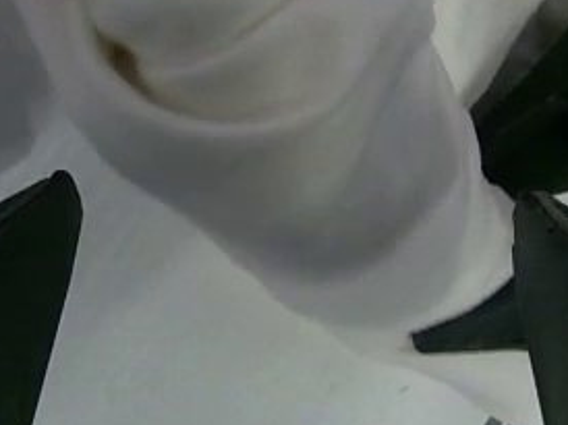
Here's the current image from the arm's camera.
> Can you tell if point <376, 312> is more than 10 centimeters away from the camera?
Yes.
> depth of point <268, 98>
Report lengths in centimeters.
About 11.6 centimeters.
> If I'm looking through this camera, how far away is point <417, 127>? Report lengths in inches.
About 5.7 inches.
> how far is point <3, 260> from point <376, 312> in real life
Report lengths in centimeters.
About 8.0 centimeters.
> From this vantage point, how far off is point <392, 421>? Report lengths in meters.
About 0.306 meters.
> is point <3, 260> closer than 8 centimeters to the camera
No.
